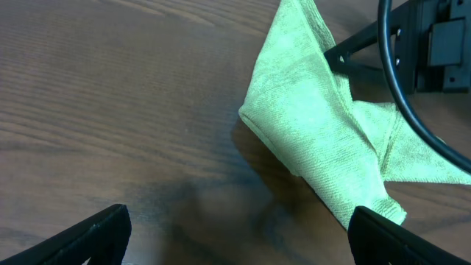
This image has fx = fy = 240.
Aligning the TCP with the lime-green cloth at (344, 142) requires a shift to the right.
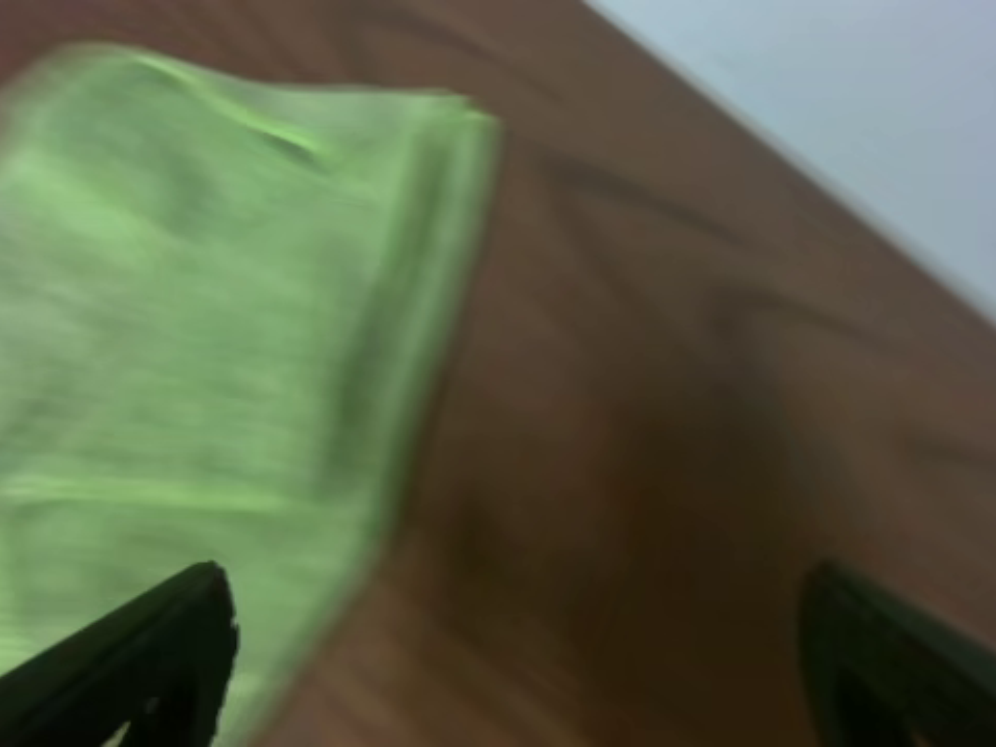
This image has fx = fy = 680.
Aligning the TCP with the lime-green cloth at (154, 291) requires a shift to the left.
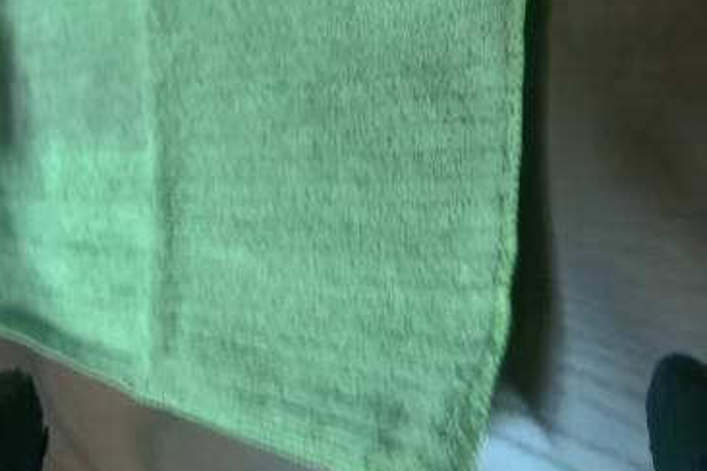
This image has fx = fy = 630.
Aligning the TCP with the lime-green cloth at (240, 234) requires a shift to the left.
